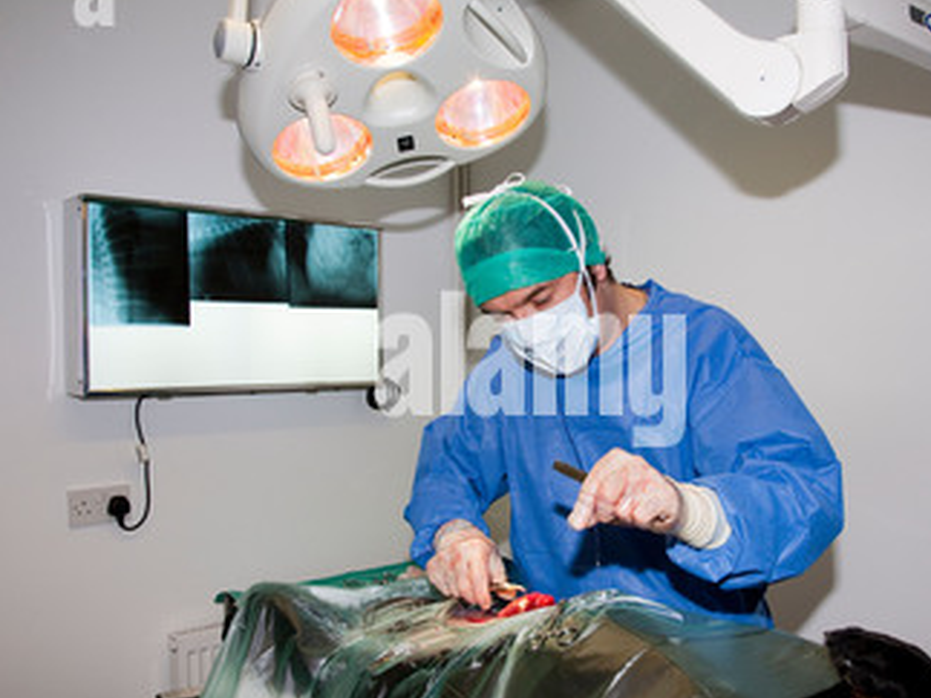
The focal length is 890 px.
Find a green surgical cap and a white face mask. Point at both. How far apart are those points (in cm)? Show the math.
Green surgical cap: pixel (523, 240), depth ≈ 137.3 cm
White face mask: pixel (554, 336), depth ≈ 143.4 cm
Difference in the image plane ≈ 15.0 cm
Depth difference = 143.4 − 137.3 = 6.1 cm
Distance = √(difference in the image plane² + depth difference²) = √(15.0² + 6.1²) = 16.2 cm
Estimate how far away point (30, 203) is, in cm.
201.4
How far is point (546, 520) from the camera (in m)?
1.556
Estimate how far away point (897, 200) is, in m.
1.838
